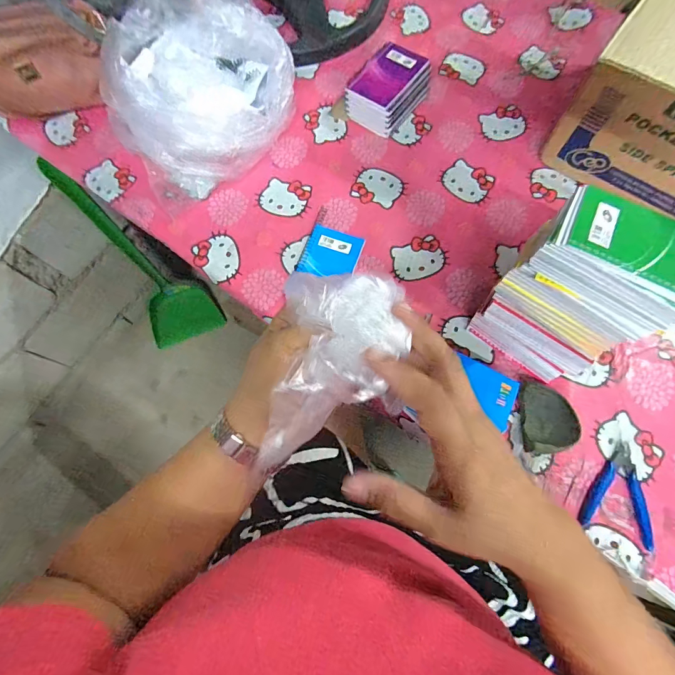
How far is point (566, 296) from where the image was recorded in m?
0.395

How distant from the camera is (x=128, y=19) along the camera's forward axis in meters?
0.577

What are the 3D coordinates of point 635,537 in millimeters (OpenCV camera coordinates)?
(368, 247, 470)

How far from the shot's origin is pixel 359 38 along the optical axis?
2.391 feet

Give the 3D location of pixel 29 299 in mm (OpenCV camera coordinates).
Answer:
(-766, -94, 948)

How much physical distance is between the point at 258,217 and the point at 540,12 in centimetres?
68.8

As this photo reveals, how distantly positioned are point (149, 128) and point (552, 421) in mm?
698

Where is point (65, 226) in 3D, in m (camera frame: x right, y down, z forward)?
(-0.671, -0.273, 0.941)

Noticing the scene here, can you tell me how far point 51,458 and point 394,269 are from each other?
1.273 m

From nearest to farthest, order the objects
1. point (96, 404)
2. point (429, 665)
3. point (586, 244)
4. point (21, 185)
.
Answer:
point (429, 665)
point (586, 244)
point (21, 185)
point (96, 404)

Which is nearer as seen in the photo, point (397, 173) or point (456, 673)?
point (456, 673)

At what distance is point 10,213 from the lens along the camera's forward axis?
81.4cm

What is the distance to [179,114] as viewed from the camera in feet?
1.800

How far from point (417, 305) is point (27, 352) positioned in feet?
3.409

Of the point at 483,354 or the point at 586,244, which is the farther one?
the point at 483,354

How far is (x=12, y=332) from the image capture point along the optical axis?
0.946 meters

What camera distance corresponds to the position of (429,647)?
217 millimetres

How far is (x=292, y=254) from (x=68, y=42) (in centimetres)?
46.5

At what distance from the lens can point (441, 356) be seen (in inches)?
9.13

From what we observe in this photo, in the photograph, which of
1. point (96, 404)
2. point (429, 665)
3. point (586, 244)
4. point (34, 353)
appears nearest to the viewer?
point (429, 665)

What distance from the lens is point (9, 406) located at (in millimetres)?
1038

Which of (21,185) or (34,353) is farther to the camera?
(34,353)

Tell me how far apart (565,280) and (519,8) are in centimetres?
70.1
